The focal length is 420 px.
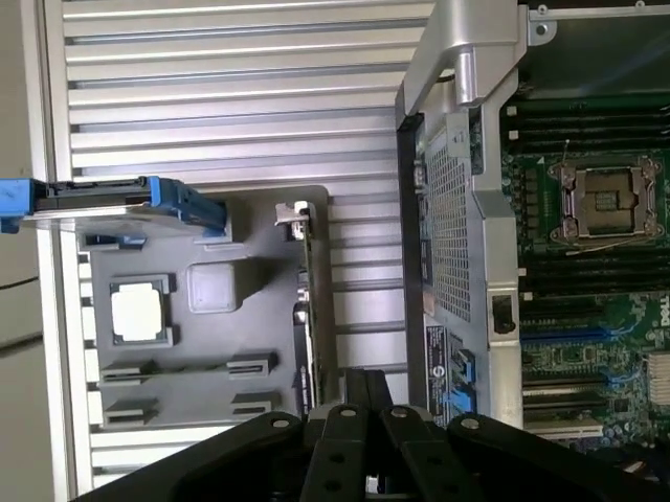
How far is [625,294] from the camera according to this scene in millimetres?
360

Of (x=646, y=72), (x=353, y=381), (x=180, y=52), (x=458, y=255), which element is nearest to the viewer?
(x=353, y=381)

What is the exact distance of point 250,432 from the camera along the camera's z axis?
102 mm

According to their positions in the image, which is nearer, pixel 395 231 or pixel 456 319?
pixel 456 319

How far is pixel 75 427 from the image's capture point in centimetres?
38.1

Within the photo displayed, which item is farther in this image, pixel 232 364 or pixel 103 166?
pixel 103 166

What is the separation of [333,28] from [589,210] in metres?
0.280

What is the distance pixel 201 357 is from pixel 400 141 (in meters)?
0.261

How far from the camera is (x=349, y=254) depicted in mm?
378

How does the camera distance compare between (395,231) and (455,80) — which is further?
(395,231)

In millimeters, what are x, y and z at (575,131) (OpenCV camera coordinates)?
(208, -108, 356)

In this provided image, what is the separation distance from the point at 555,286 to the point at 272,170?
0.884 ft

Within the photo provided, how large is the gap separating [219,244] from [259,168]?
0.258 ft

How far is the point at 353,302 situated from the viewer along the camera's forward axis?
37.9 cm

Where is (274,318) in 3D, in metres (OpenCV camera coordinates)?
(-0.055, 0.057, 0.373)

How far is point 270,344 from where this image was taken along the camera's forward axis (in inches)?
14.71

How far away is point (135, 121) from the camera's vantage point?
37.6 cm

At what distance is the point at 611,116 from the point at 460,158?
21.6 centimetres

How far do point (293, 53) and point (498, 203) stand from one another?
25.6 cm

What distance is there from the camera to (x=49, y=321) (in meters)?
0.376

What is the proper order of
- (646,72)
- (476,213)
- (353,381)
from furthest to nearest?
(646,72) > (476,213) > (353,381)

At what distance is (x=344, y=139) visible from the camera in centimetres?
37.6

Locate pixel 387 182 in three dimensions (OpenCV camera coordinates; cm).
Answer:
(4.8, -6.6, 37.7)
